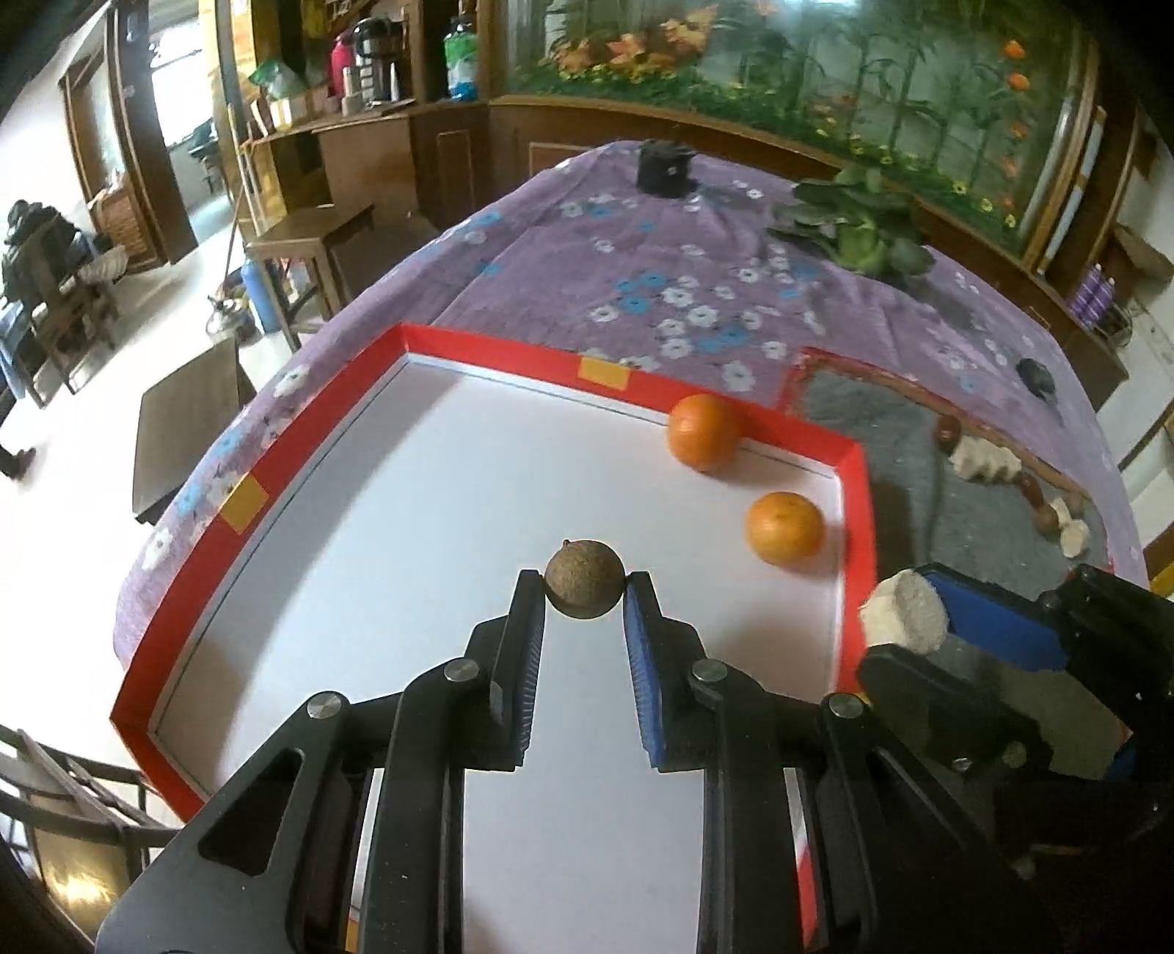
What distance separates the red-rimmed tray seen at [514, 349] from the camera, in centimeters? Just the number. 22.6
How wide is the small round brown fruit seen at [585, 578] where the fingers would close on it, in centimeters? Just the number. 2.1
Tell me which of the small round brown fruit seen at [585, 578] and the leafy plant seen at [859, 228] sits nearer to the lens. small round brown fruit
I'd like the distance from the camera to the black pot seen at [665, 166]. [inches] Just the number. 16.1
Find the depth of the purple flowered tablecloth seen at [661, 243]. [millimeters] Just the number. 364
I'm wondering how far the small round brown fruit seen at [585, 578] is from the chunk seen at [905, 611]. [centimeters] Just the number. 8.3
